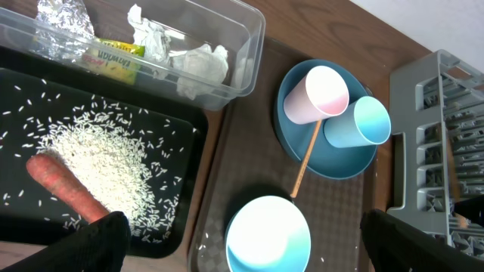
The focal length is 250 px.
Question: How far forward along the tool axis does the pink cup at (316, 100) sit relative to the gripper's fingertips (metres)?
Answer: That'd be 0.27 m.

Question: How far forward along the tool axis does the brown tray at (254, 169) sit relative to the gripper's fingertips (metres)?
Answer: That'd be 0.25 m.

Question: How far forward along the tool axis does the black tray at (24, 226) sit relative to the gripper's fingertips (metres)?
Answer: That'd be 0.12 m.

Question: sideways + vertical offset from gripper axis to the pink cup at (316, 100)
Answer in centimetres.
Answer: Go 11 cm right and 4 cm down.

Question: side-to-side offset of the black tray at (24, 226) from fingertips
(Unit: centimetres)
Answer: Close to 24 cm left.

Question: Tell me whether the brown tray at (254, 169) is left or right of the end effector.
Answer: That's right.

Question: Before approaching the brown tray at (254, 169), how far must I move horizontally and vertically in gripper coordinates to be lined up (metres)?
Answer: Go 0.02 m right and 0.14 m down.

